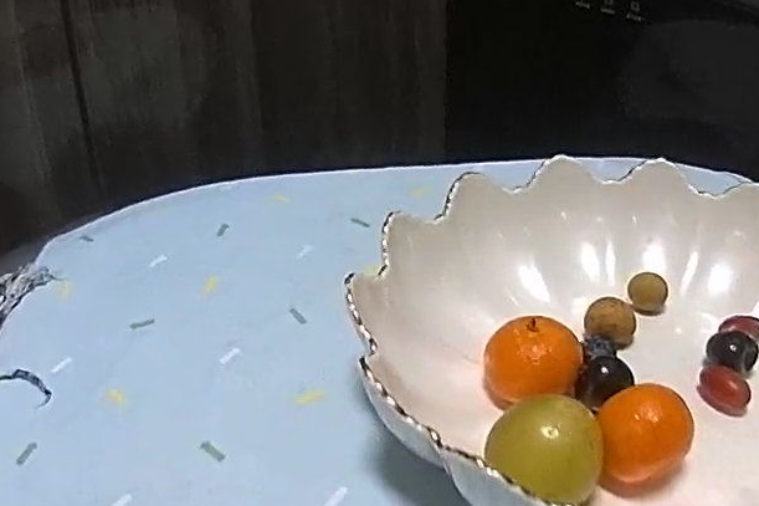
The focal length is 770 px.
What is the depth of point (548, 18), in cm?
67.7
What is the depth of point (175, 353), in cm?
41.3
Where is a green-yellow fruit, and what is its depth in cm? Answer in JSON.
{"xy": [545, 446], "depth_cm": 28.6}
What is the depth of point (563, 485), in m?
0.285
